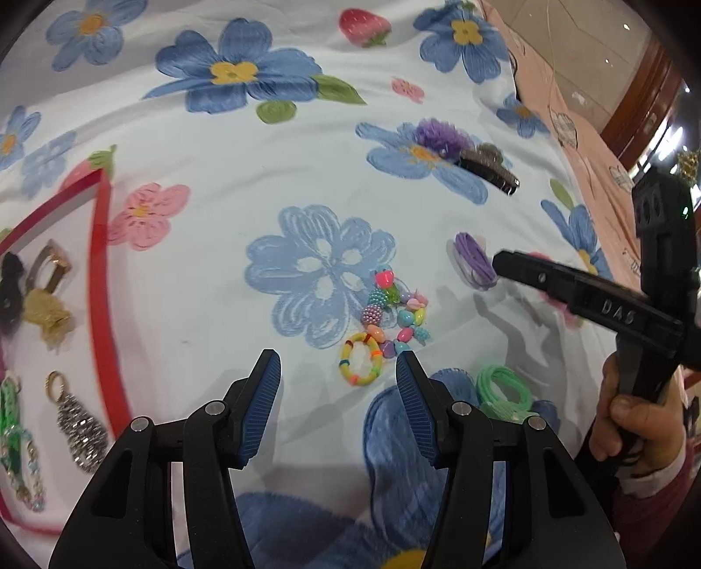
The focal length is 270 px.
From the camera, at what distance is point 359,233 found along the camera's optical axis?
0.654ft

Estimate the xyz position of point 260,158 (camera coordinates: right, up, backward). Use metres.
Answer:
(-0.070, 0.118, -0.219)

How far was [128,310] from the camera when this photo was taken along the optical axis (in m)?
0.14

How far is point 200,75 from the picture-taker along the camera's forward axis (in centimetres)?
27.1

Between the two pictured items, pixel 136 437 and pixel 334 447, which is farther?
pixel 334 447

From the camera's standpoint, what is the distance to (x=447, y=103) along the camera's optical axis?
1.388 ft

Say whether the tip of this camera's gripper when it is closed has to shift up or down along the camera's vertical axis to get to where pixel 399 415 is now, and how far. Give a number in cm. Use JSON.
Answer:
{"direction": "down", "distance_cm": 2.8}

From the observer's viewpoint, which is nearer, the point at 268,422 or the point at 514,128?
the point at 268,422

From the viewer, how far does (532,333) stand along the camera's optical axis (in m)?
0.18

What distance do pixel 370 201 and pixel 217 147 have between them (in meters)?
0.16

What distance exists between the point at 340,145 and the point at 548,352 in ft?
0.93

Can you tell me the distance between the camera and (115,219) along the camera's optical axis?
0.17 metres

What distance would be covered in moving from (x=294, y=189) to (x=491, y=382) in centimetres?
20.2

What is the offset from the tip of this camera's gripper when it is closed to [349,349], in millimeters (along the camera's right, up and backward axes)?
(7, 0, -21)

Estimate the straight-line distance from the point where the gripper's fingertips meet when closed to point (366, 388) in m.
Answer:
0.03

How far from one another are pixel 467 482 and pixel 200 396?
129 millimetres

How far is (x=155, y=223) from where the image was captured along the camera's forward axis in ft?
0.56

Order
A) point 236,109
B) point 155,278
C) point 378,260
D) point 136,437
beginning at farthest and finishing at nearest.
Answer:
point 236,109 > point 378,260 > point 155,278 > point 136,437

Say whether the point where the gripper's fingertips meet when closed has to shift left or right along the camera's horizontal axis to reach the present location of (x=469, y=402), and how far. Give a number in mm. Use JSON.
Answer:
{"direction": "right", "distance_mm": 76}

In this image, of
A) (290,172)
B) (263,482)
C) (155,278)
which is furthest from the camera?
(290,172)

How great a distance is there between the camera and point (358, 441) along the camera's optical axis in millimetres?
122

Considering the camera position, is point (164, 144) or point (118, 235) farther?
point (164, 144)

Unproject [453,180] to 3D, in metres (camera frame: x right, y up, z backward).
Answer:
(0.126, 0.118, -0.259)

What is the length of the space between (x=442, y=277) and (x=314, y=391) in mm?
124

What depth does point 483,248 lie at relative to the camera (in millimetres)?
220

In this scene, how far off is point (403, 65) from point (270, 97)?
32.3 centimetres

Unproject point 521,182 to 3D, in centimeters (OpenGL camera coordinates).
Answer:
(31.2, 17.9, -35.7)
